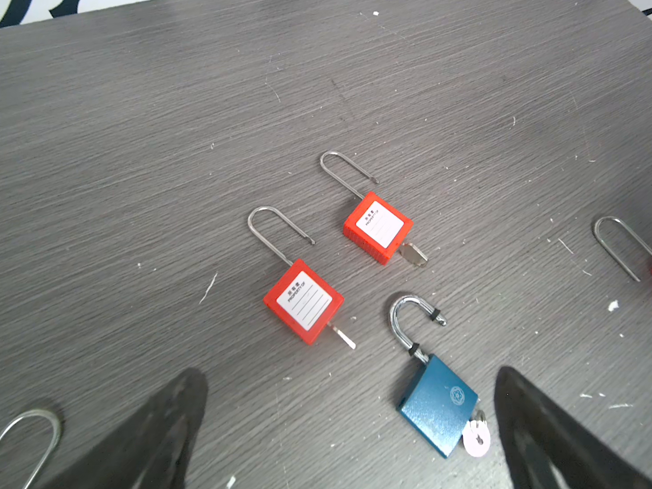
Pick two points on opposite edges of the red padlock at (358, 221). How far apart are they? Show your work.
Real size: about 4.3 cm
Opposite edges: (344, 234), (384, 200)
Size in the image = sqrt((384 - 344)^2 + (234 - 200)^2) = 52 px
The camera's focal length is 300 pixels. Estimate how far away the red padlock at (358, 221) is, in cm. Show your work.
Distance = focal length * real size / size in the image = 300 * 4.3 / 52 = 24.8 cm
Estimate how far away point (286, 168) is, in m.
0.28
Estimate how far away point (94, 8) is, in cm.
34.9
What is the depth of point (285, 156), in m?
0.28
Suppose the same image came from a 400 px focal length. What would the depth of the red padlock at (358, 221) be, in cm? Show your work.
Distance = focal length * real size / size in the image = 400 * 4.3 / 52 = 33.1 cm
